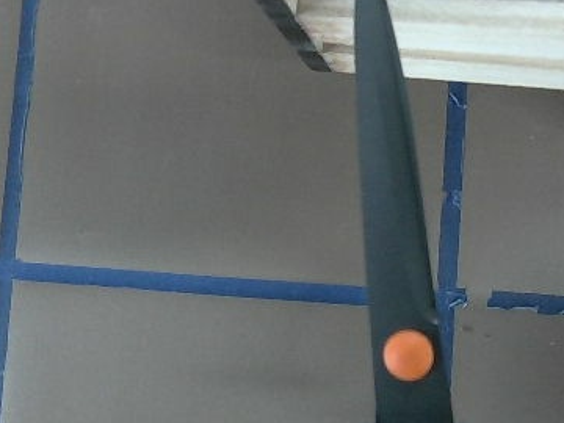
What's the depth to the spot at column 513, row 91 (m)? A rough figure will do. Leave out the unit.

0.37

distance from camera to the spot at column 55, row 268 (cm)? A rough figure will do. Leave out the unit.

41

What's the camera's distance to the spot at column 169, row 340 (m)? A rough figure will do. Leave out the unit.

0.39

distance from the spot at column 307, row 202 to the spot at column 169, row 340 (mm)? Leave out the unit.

104

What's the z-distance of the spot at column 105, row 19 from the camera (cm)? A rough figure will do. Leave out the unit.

41

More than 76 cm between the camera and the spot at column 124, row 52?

no

